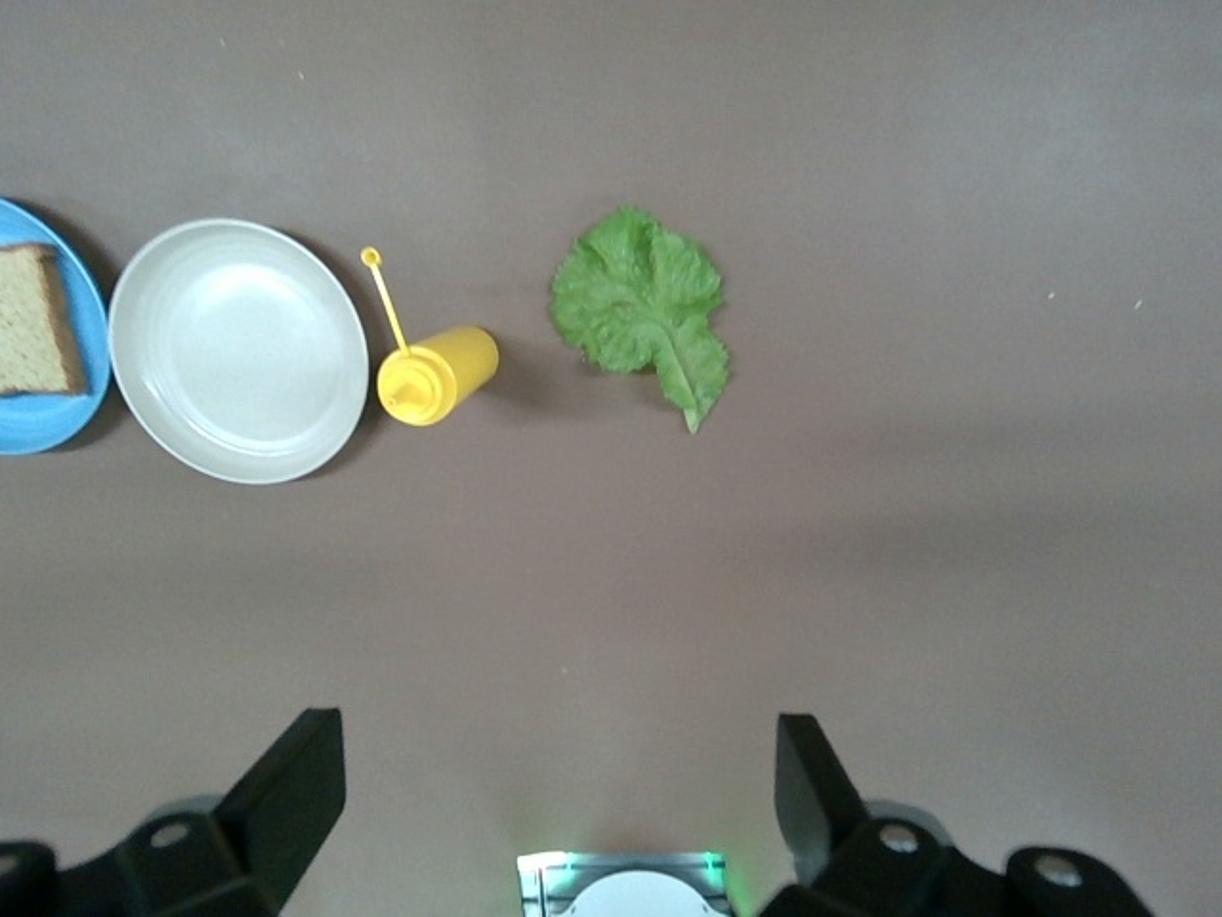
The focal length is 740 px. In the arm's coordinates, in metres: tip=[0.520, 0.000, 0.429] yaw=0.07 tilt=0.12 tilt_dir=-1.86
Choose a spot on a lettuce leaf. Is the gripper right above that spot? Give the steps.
Lettuce leaf: pixel (640, 308)
Spot straight below the gripper: (619, 412)
Gap right in the picture ≈ 0.017 m
Gap up in the picture ≈ 0.081 m
Picture right, in the arm's axes = (cos(yaw), sin(yaw)) = (cos(0.07), sin(0.07)) = (0.998, 0.070)
Picture up, in the arm's axes = (-sin(yaw), cos(yaw)) = (-0.070, 0.998)
Move = gap right · picture right + gap up · picture up = 0.017 · (0.998, 0.070) + 0.081 · (-0.070, 0.998) = (0.011, 0.082) m
New position = tip + move = (0.520, 0.000) + (0.011, 0.082) = (0.531, 0.082) m
Length of the move = √(0.011² + 0.082²) = 0.083 m
Lined up (within 0.02 m)? 0.083 ≥ 0.02, so no
